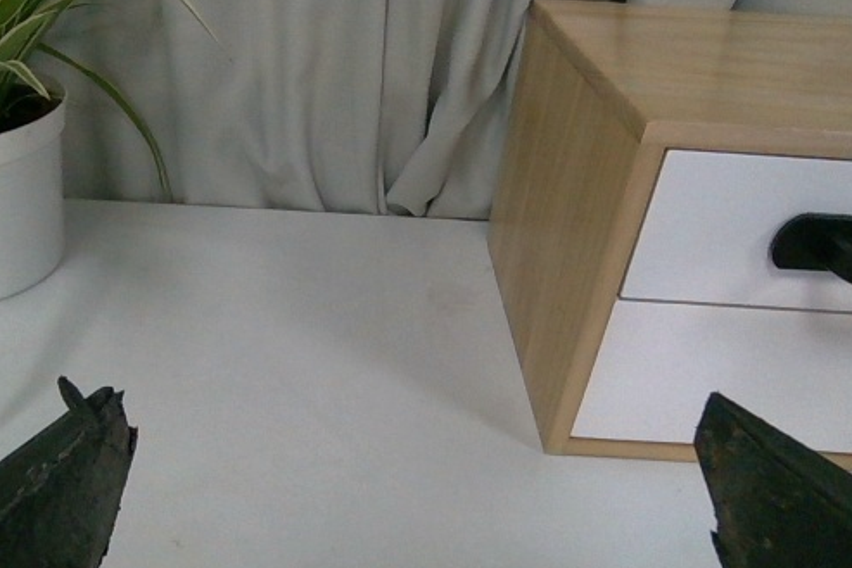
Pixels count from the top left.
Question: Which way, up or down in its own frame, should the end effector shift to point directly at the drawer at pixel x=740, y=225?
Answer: In the gripper frame, the vertical direction toward the drawer at pixel x=740, y=225 is down.

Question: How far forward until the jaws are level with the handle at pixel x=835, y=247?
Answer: About 19 centimeters.

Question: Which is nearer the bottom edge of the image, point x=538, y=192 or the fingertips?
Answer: The fingertips are closer to the bottom edge than point x=538, y=192.

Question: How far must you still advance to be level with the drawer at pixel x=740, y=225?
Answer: Looks like 21 centimeters.

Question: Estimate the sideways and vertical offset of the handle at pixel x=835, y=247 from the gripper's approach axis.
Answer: The gripper should go 21 centimeters right and 7 centimeters down.

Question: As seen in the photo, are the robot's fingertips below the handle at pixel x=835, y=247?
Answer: Yes.

